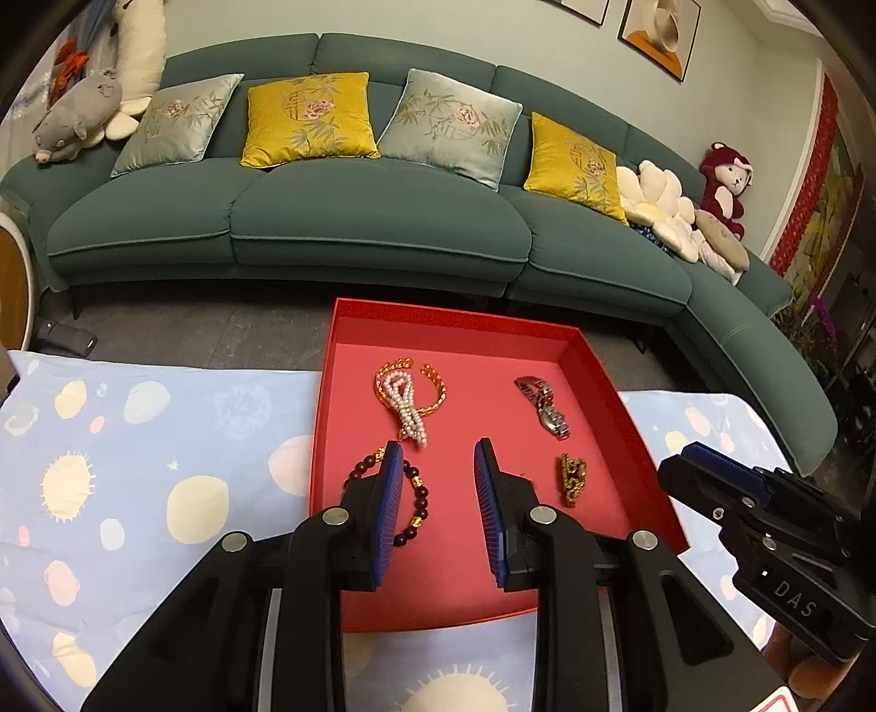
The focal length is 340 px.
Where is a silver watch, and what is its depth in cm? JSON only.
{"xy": [544, 405], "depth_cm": 29.3}
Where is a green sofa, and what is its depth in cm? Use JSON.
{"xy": [356, 218], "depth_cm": 64.5}
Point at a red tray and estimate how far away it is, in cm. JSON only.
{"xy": [604, 385], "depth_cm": 28.2}
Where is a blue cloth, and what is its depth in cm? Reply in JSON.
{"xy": [163, 466], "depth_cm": 17.1}
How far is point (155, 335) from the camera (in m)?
0.711
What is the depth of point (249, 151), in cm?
72.2
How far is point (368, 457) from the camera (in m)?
0.221
